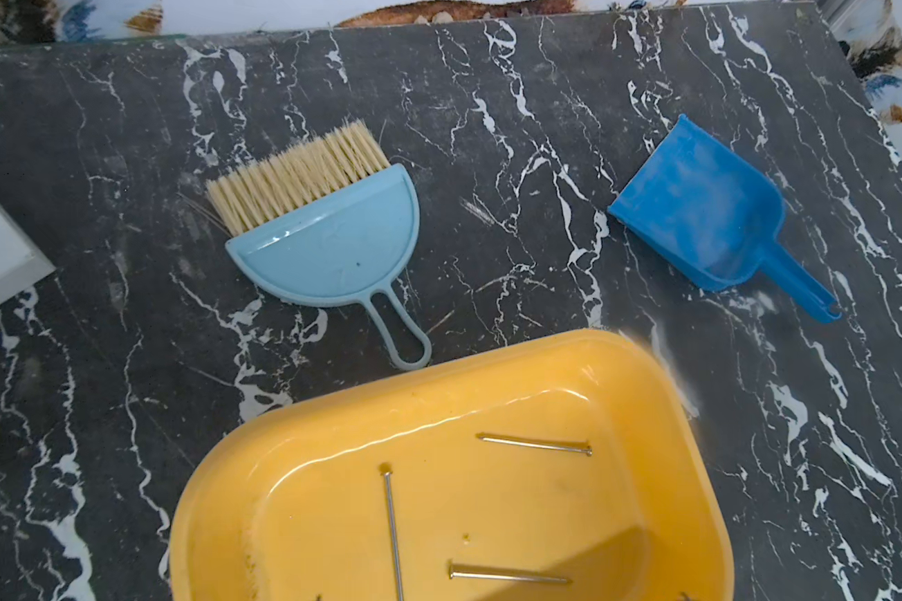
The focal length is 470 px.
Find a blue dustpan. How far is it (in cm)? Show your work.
Location: (707, 211)
Edge pixels: (645, 163), (839, 315)
Size in pixels = √((839 - 645)² + (315 - 163)²) = 246 px
Real size ≈ 18.2 cm
Distance from the camera = focal length · real size / size in pixels = 470 · 18.2 / 246 = 34.8 cm
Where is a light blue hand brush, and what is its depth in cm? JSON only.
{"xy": [326, 242], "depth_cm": 28.2}
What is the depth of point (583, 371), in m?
0.28
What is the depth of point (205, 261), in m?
0.27
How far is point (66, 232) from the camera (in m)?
0.25
